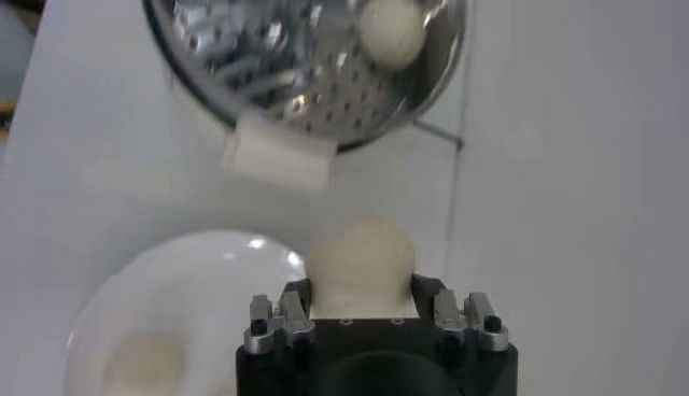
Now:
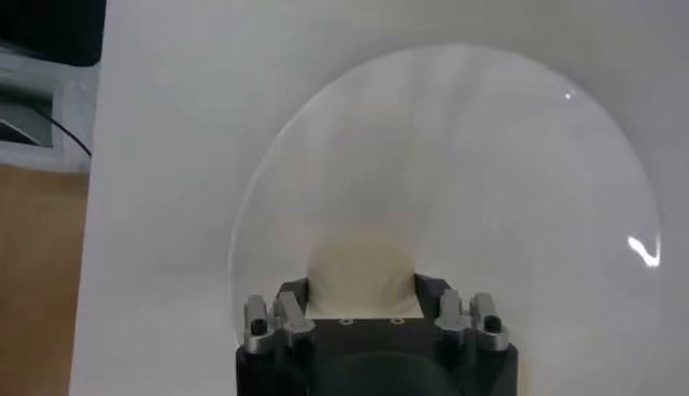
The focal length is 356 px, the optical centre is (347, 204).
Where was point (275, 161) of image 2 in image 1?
[103, 296]
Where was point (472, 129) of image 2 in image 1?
[235, 271]
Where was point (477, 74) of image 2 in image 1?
[237, 243]
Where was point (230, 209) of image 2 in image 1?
[70, 322]
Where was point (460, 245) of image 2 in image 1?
[226, 338]
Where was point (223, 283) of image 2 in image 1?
[58, 372]
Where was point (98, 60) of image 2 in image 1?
out of view
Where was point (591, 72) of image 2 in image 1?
[312, 236]
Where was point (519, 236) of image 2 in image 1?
hidden
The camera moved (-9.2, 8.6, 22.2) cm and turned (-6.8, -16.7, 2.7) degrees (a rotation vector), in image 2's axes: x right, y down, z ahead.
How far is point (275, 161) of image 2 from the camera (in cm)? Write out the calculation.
Same point in image 1: (103, 296)
Lens distortion: small
Without the rotation = (103, 296) rotated by (6.8, 16.7, -2.7) degrees = (240, 250)
Disparity in y = 250 - 161 = 89 px
Pixels from centre = 250 - 204 = 46 px
Depth = (focal length * move down - pixels from centre * move ahead) / disparity = (356 * 8.6 - 46 * 22.2) / 89 = (3061.6 - 1021.2) / 89 = 2040.4 / 89 = 22.9 cm
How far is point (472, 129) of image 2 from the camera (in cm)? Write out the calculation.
Same point in image 1: (235, 271)
Lens distortion: small
Without the rotation = (235, 271) rotated by (6.8, 16.7, -2.7) degrees = (345, 228)
Disparity in x = 345 - 472 = -127 px
Pixels from centre = 345 - 347 = -2 px
Depth = (focal length * move right - pixels from centre * move ahead) / disparity = (356 * (-9.2) - (-2) * 22.2) / (-127) = (-3275.2 - (-44.4)) / (-127) = -3230.8 / (-127) = 25.4 cm
